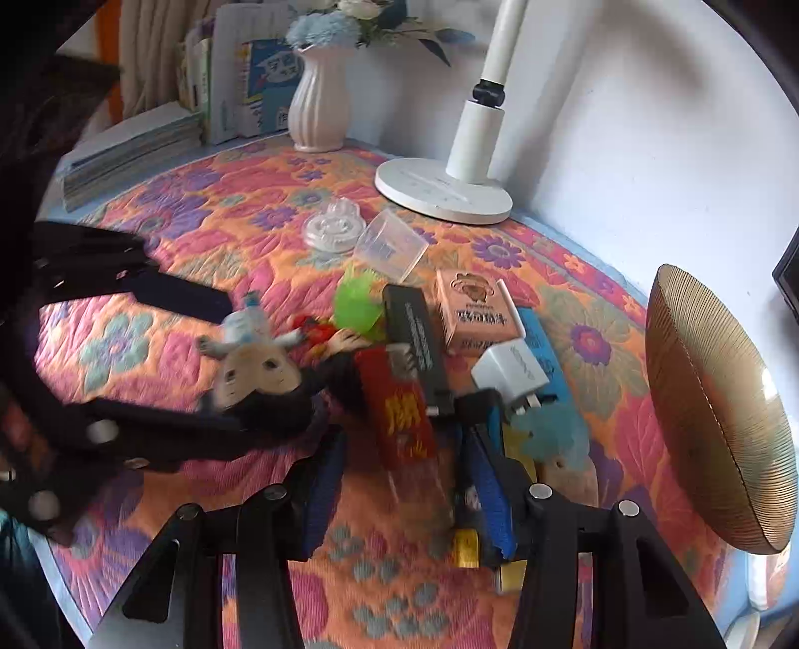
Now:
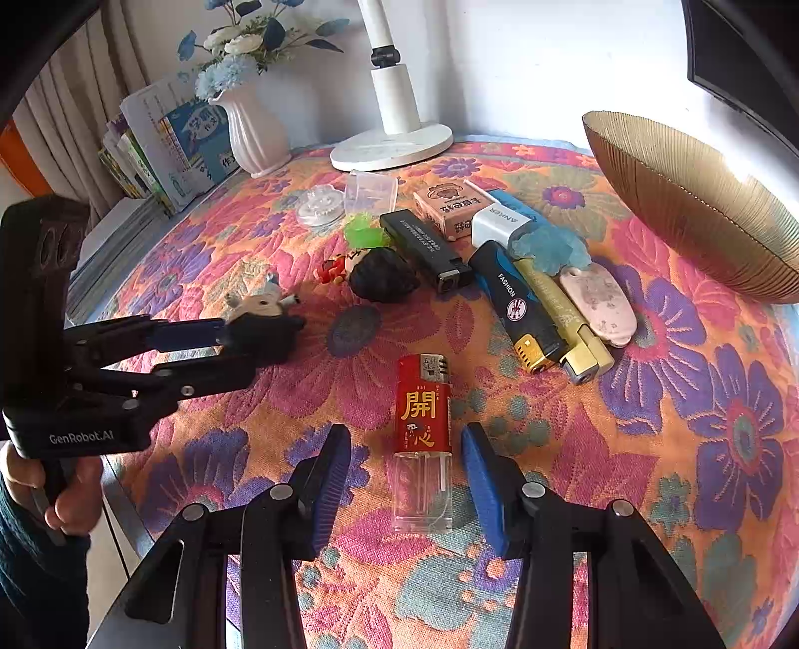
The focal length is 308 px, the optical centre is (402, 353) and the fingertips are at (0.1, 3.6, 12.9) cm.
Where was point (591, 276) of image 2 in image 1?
[576, 474]
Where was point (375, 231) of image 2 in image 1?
[371, 306]
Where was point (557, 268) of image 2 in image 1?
[547, 457]
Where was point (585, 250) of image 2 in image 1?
[586, 439]
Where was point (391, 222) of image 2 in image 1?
[395, 299]
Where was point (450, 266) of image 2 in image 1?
[432, 399]
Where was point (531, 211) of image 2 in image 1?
[550, 356]
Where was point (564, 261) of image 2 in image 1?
[557, 453]
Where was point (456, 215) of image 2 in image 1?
[471, 330]
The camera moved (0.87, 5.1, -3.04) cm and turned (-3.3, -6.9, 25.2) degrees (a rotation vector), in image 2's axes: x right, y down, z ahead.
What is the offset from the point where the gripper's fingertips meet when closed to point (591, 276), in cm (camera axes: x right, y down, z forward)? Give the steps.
In image 1: (576, 474)
Lens distortion: too large to triangulate
Depth by eye ≈ 14.5 cm
Right of the camera ≈ 10.5 cm
Down from the camera ≈ -4.3 cm
From the fingertips = (right, down, depth) − fingertips = (10.5, -4.3, 14.5) − (0.1, 3.6, 12.9) = (10.4, -7.9, 1.6) cm
If I closed now, would that point be between the fingertips? no
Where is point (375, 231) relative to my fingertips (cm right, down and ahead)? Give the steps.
In image 1: (371, 306)
Lens distortion: too large to triangulate
Depth by eye ≈ 17.8 cm
Right of the camera ≈ -1.7 cm
Down from the camera ≈ -7.5 cm
From the fingertips = (right, down, depth) − fingertips = (-1.7, -7.5, 17.8) − (0.1, 3.6, 12.9) = (-1.8, -11.1, 4.9) cm
If I closed now, would that point be between the fingertips? no
